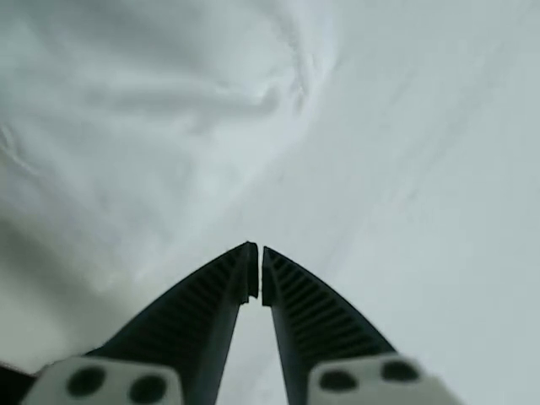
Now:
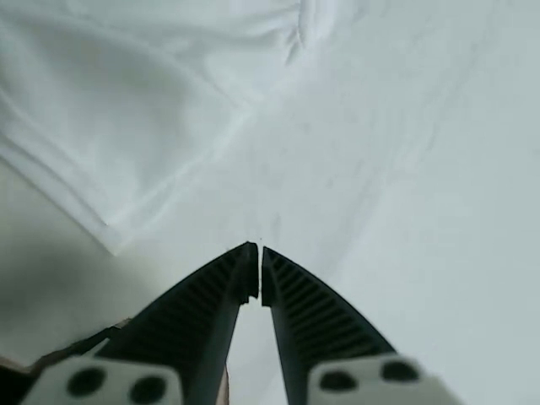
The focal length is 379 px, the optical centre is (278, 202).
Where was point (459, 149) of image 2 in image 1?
[444, 202]
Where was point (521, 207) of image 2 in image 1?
[508, 260]
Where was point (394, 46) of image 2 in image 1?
[378, 95]
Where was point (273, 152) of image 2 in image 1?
[246, 201]
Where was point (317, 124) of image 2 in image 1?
[291, 175]
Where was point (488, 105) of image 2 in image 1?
[483, 158]
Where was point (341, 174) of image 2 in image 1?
[315, 223]
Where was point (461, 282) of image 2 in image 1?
[436, 326]
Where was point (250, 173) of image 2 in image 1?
[222, 221]
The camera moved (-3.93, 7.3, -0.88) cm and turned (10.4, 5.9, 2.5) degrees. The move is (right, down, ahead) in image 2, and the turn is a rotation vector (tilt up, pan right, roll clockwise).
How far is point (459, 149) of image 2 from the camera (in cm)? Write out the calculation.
In image 1: (444, 202)
Lens distortion: small
With the camera's turn undone = (444, 202) rotated by (-10.4, -5.9, -2.5) degrees = (403, 264)
Shift in y = 264 - 149 = 115 px
Pixels from centre = 264 - 202 = 62 px
Depth = (focal length × move down - pixels from centre × move ahead) / shift = (379 × 7.3 - 62 × (-0.88)) / 115 = (2766.7 - (-54.56)) / 115 = 2821.26 / 115 = 24.5 cm
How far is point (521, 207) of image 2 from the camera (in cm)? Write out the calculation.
In image 1: (508, 260)
Lens distortion: small
With the camera's turn undone = (508, 260) rotated by (-10.4, -5.9, -2.5) degrees = (469, 318)
Shift in y = 318 - 207 = 111 px
Pixels from centre = 318 - 202 = 116 px
Depth = (focal length × move down - pixels from centre × move ahead) / shift = (379 × 7.3 - 116 × (-0.88)) / 111 = (2766.7 - (-102.08)) / 111 = 2868.78 / 111 = 25.8 cm
